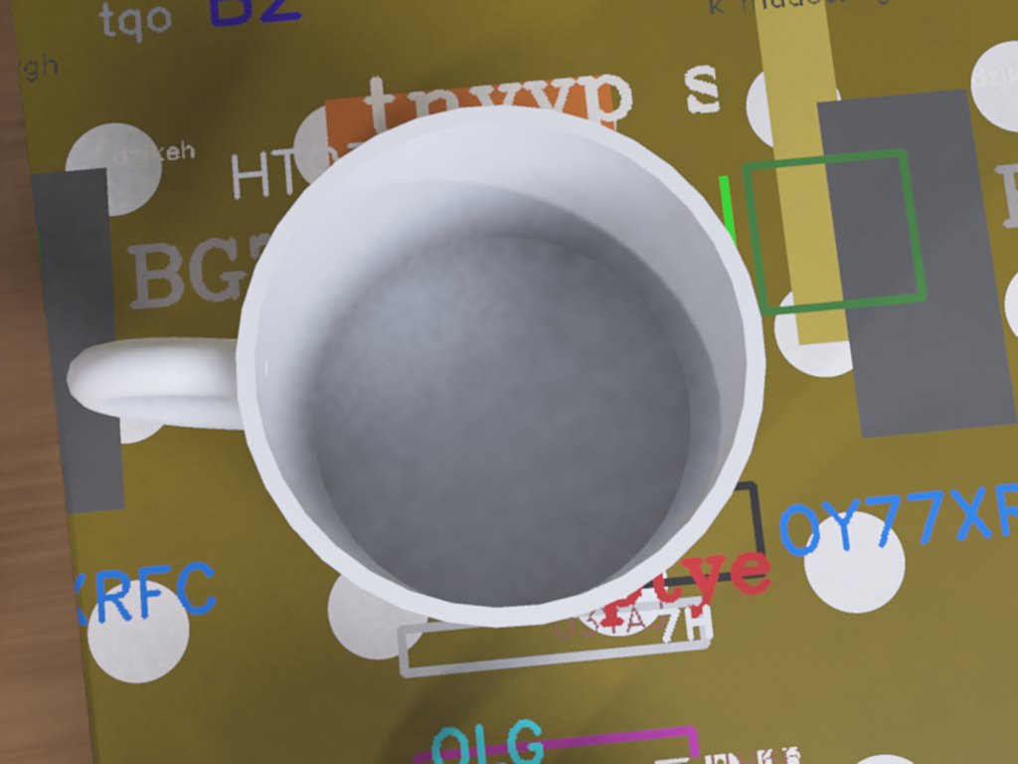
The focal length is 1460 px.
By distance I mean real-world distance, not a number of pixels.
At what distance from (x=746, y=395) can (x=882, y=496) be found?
0.089 m

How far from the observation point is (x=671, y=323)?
30.5cm

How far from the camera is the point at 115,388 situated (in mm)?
251

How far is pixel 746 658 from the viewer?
307 millimetres

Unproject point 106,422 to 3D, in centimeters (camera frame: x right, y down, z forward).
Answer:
(-8.7, 0.9, 31.5)

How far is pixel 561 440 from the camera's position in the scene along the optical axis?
310 millimetres

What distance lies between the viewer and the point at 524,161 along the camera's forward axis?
264mm

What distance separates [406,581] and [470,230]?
0.075 metres

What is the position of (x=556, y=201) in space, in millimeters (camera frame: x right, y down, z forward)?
(9, -35, 285)

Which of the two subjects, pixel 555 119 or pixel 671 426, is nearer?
pixel 555 119

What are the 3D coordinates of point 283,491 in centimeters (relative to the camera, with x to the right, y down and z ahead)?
(-3.6, 1.8, 23.5)

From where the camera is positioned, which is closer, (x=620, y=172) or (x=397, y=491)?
(x=620, y=172)

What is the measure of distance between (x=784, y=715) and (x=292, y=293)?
0.136 meters

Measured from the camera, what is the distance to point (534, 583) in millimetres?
305

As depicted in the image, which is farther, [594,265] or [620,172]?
[594,265]

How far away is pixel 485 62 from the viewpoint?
32.8 centimetres

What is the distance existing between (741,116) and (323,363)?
0.108 meters

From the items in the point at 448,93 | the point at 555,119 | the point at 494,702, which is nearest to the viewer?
the point at 555,119

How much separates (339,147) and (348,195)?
76mm

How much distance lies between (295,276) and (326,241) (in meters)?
0.010

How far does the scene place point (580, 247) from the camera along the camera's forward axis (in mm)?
312

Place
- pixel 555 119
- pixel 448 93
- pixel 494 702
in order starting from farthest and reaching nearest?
pixel 448 93
pixel 494 702
pixel 555 119

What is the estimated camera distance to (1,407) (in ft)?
1.031
